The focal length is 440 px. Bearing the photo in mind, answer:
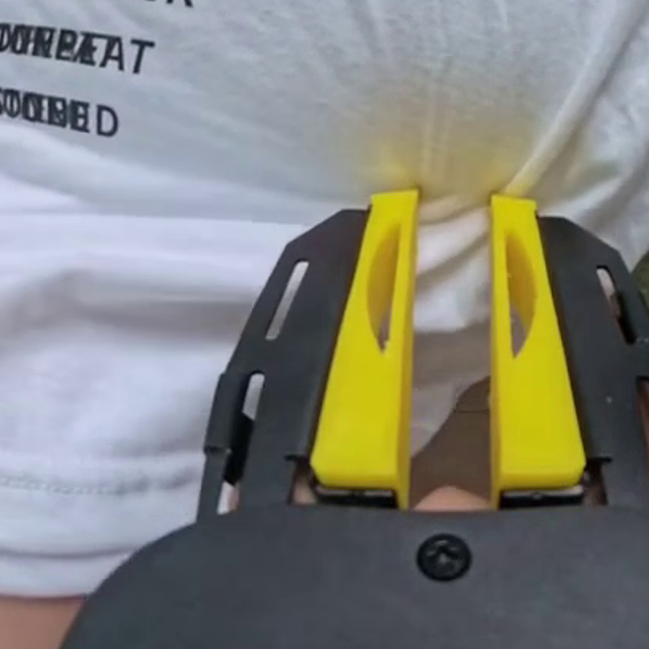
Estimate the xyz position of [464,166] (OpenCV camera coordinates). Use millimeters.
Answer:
(42, -49, 127)

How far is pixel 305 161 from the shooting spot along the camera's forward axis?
0.139 m

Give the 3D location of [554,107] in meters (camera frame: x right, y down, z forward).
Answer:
(0.069, -0.066, 0.112)

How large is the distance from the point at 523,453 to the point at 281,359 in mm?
45

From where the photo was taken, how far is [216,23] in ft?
0.403

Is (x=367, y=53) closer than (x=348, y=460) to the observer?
No

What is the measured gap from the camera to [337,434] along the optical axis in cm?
7.2

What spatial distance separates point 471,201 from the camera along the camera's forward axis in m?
0.129

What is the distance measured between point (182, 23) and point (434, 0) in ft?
0.275

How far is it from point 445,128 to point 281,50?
0.058 metres

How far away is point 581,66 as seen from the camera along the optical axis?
0.346 feet

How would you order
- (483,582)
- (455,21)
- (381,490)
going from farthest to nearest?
1. (455,21)
2. (381,490)
3. (483,582)

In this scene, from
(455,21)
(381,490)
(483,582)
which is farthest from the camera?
(455,21)

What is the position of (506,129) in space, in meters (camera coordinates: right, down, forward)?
(0.054, -0.059, 0.118)

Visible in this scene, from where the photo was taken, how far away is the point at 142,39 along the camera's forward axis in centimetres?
12.9

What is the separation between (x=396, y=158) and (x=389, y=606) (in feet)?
0.394

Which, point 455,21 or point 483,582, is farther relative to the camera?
point 455,21

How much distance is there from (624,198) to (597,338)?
83 millimetres

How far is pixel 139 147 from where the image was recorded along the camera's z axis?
5.76 inches

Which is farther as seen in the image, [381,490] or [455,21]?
[455,21]

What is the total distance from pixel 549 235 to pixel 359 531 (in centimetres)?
7.4

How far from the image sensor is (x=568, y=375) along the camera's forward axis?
0.226 ft

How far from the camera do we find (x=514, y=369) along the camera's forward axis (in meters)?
0.072
